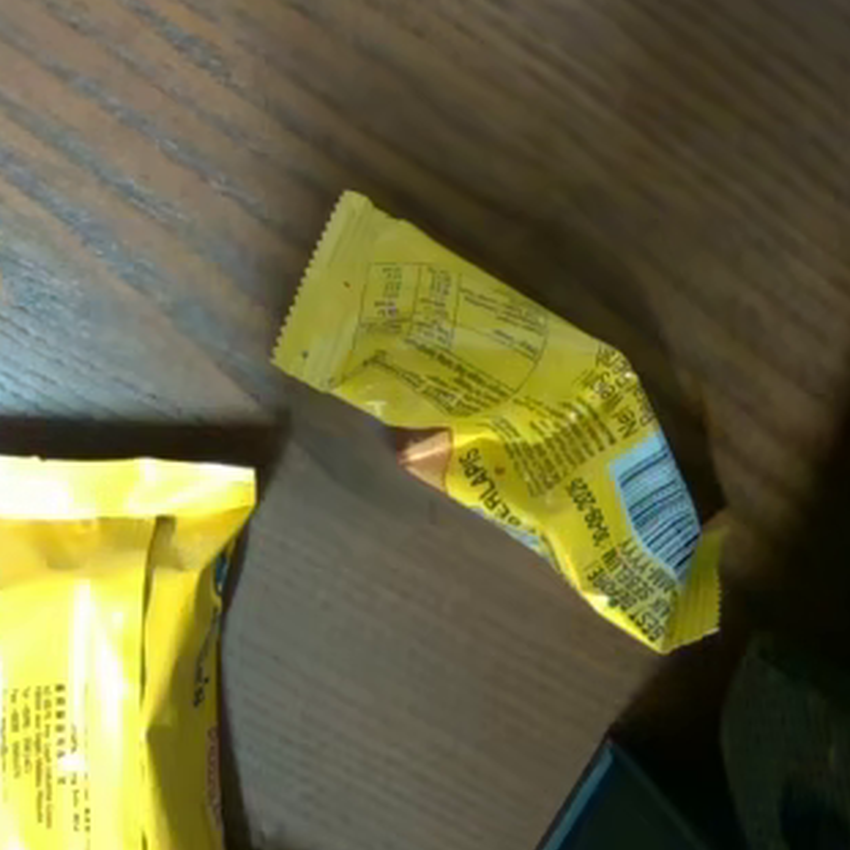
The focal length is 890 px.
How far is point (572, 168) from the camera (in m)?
0.196
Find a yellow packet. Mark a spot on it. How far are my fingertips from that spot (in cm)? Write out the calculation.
Where the fingertips would meet: at (306, 675), depth: about 9.5 cm
Yellow packet: at (414, 337), depth: about 16.2 cm
Forward = object depth - fingertip depth = 16.2 - 9.5 = 6.7 cm
Right of the fingertips: about 1.9 cm
Down from the fingertips: about -3.8 cm
Straight-line distance = sqrt(forward^2 + right^2 + down^2) = sqrt(6.7^2 + 1.9^2 + (-3.8)^2) = 7.9 cm
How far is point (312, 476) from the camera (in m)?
0.199
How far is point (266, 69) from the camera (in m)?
0.188
